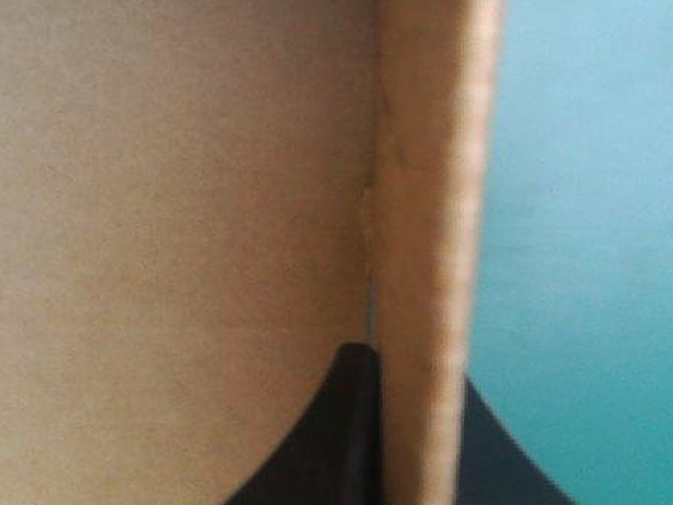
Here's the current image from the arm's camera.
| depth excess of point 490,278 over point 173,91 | 3 cm |
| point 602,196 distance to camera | 17 cm |
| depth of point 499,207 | 17 cm |
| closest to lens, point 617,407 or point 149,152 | Point 149,152 |
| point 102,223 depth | 16 cm |
